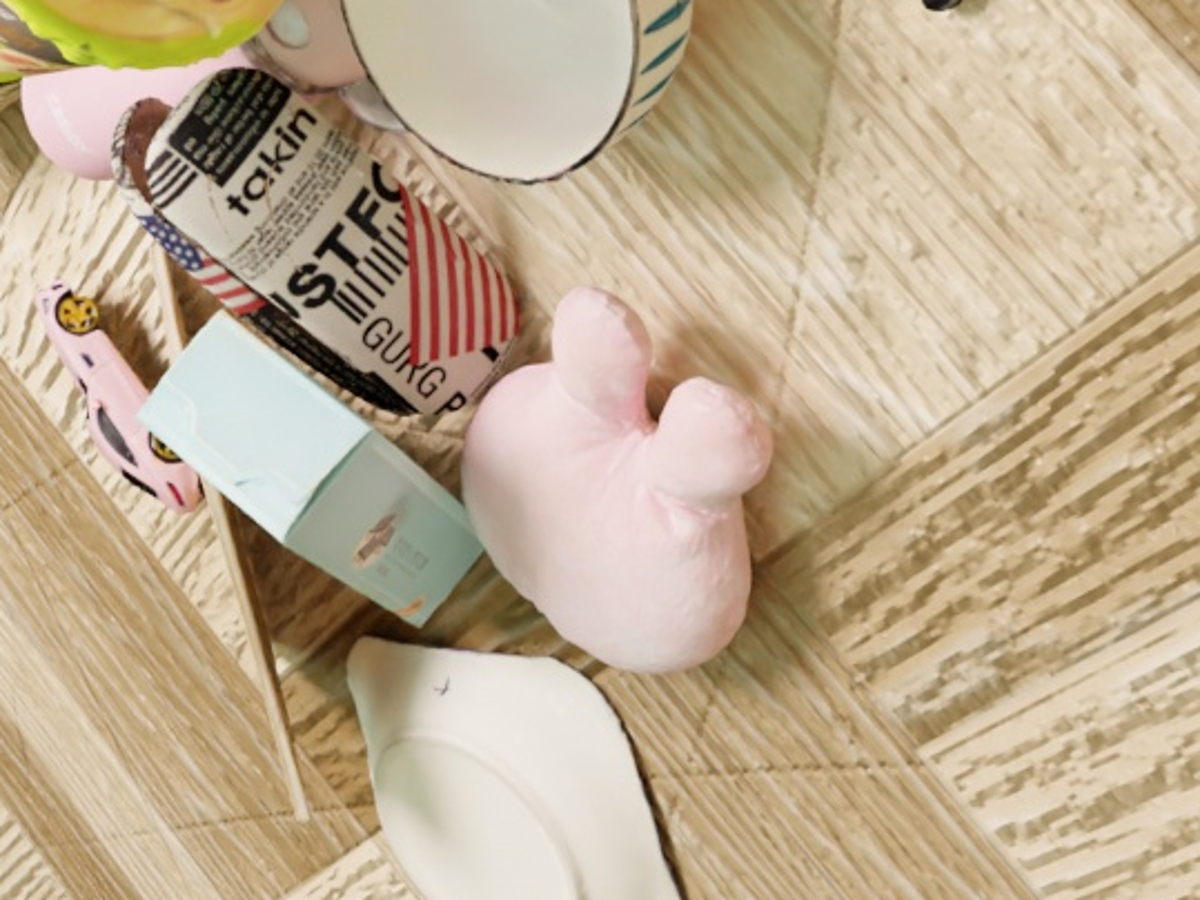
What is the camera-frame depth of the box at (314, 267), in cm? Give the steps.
Edge pixels: (144, 100), (479, 396)
Actual span across the line of sight ≈ 16.2 cm
Span in the image = √((479 − 144)² + (396 − 100)²) = 447 px
Focal length ≈ 2040 px
Depth = focal length × actual span ÷ span in the image = 2040 × 16.2 ÷ 447 = 73.9 cm
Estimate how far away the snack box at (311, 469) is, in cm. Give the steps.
Edge pixels: (172, 364), (456, 588)
Actual span across the line of sight ≈ 13.3 cm
Span in the image = √((456 − 172)² + (588 − 364)²) = 362 px
Depth = focal length × actual span ÷ span in the image = 2040 × 13.3 ÷ 362 = 75.0 cm
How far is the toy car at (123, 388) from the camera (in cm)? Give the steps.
Edge pixels: (49, 284), (181, 511)
Actual span across the line of sight ≈ 11.9 cm
Span in the image = √((181 − 49)² + (511 − 284)²) = 263 px
Depth = focal length × actual span ÷ span in the image = 2040 × 11.9 ÷ 263 = 92.3 cm
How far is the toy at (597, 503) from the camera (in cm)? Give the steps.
Edge pixels: (475, 408), (746, 618)
Actual span across the line of sight ≈ 11.9 cm
Span in the image = √((746 − 475)² + (618 − 408)²) = 343 px
Depth = focal length × actual span ÷ span in the image = 2040 × 11.9 ÷ 343 = 70.8 cm
